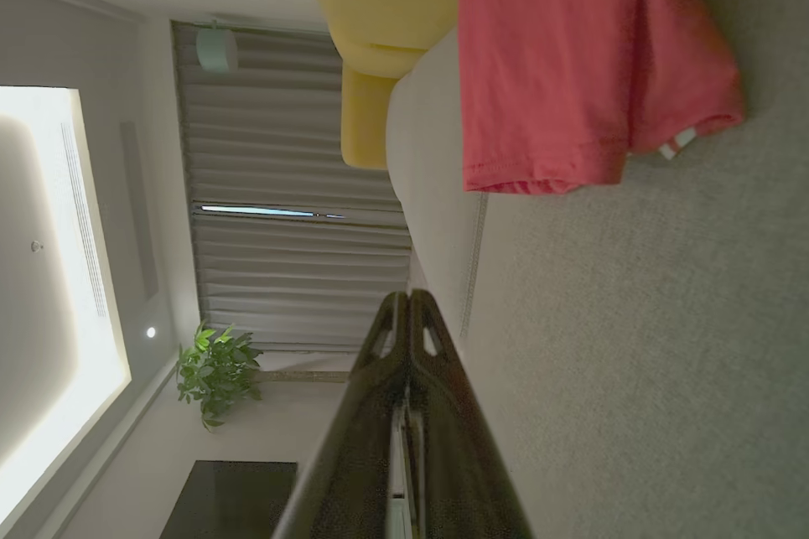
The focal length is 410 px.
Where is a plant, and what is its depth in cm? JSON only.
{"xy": [215, 365], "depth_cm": 330.5}
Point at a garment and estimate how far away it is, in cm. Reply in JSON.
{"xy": [598, 72], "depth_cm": 15.1}
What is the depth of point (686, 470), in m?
0.142
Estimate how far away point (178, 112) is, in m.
3.334
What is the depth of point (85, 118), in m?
2.688
